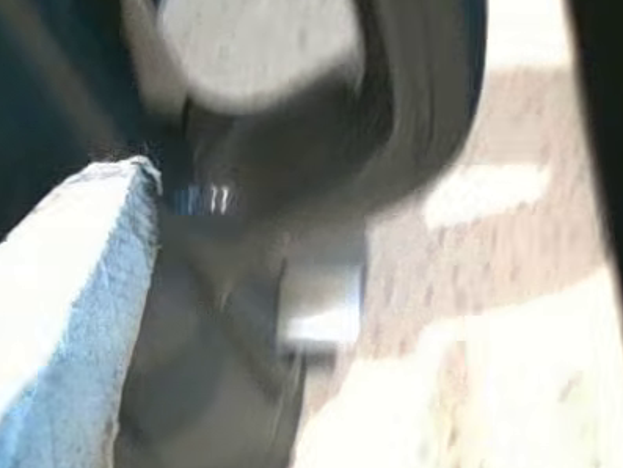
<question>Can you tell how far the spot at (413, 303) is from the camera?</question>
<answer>That's 30.5 cm.</answer>
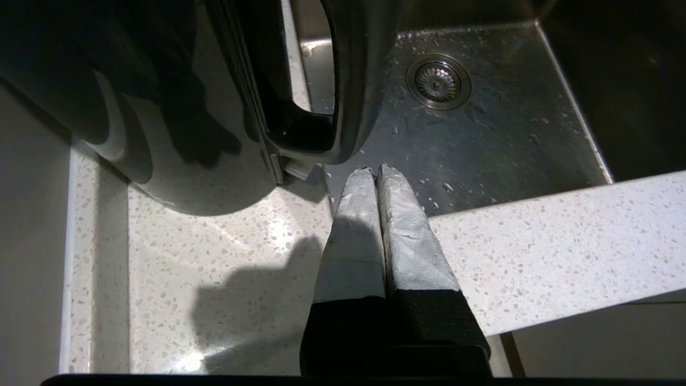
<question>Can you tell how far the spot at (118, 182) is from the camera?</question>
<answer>That's 26.3 cm.</answer>
